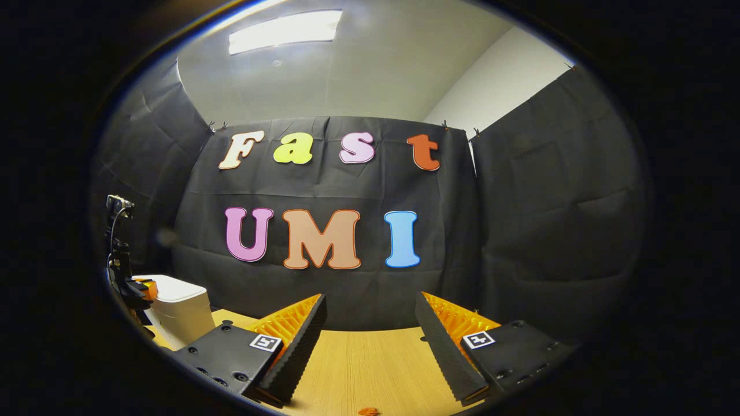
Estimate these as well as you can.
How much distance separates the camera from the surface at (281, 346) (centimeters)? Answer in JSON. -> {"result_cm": 6.9}
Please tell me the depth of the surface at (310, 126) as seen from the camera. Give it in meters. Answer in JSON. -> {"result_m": 1.042}
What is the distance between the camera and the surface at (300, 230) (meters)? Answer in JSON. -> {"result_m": 0.839}
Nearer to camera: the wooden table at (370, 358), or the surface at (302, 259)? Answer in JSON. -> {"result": "wooden table at (370, 358)"}
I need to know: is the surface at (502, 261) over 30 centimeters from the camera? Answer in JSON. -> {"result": true}
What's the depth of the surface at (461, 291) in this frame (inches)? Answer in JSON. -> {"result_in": 32.0}
